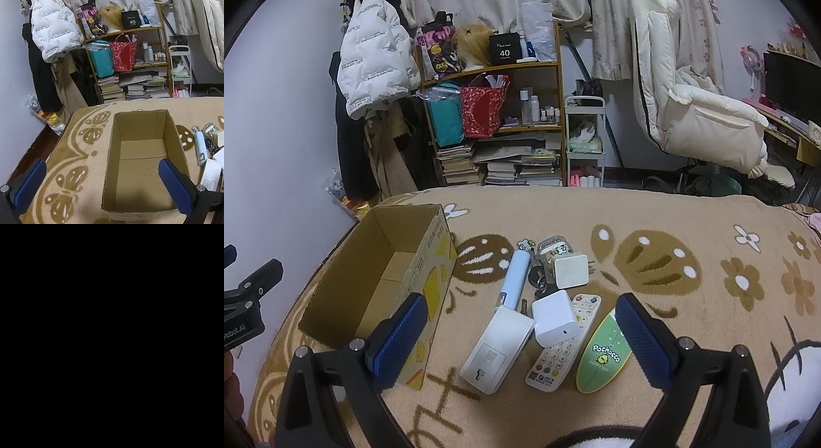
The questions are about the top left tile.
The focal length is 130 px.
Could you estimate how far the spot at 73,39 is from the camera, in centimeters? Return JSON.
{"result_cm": 78.1}

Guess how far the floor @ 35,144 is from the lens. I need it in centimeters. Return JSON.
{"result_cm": 111.8}

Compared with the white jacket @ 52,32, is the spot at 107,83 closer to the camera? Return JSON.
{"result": false}

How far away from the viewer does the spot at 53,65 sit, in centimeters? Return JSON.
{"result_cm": 97.6}

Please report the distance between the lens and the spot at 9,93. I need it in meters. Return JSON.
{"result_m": 0.885}

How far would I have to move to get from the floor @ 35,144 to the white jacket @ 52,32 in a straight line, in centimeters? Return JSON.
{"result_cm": 101.4}

